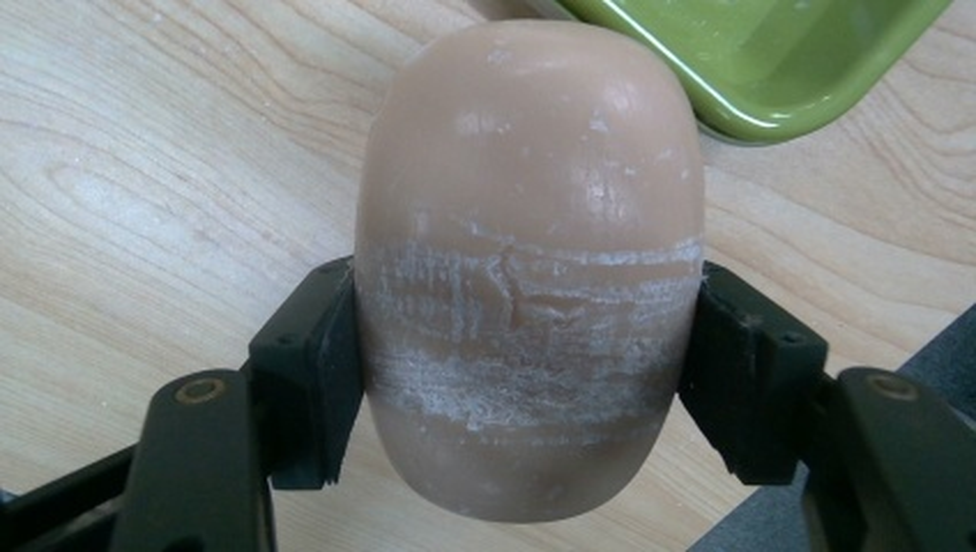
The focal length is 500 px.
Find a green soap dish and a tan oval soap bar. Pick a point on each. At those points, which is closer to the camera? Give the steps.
Green soap dish: pixel (776, 63), depth: about 12.3 cm
Tan oval soap bar: pixel (530, 226), depth: about 6.7 cm
Comparison: 6.7 < 12.3
Closer to the camera: tan oval soap bar
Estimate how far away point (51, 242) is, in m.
0.144
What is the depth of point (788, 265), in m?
0.152
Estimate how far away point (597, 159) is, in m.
0.066
